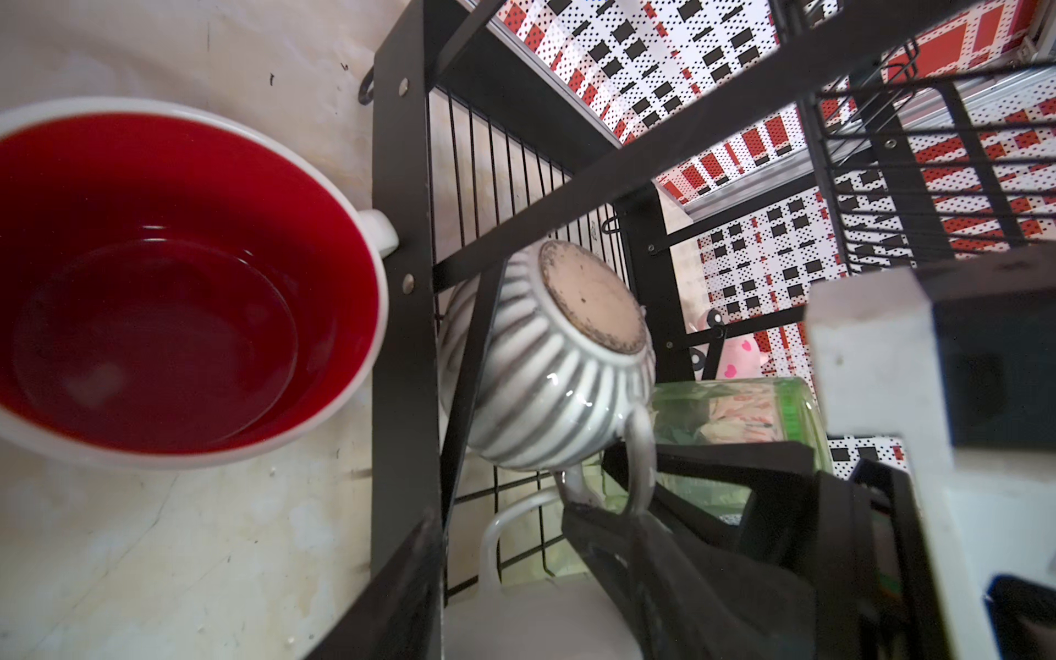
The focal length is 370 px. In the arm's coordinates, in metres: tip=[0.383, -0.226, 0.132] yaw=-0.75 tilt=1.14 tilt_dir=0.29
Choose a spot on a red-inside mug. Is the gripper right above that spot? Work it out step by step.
Red-inside mug: at (161, 286)
Where the gripper would land: (342, 524)
Gap right in the picture ~ -0.085 m
Gap up in the picture ~ 0.074 m
Picture right, in the arm's axes = (cos(yaw), sin(yaw)) = (cos(-0.75), sin(-0.75)) = (0.732, -0.682)
Picture up, in the arm's axes = (-sin(yaw), cos(yaw)) = (0.682, 0.732)
Move = gap right * picture right + gap up * picture up = -0.085 * (0.732, -0.682) + 0.074 * (0.682, 0.732) = (-0.012, 0.112) m
New position = tip + move = (0.383, -0.226) + (-0.012, 0.112) = (0.371, -0.114) m
Distance to move = sqrt((-0.012)**2 + 0.112**2) = 0.113 m
Lined up (within 0.02 m)? 0.113 >= 0.02, so no
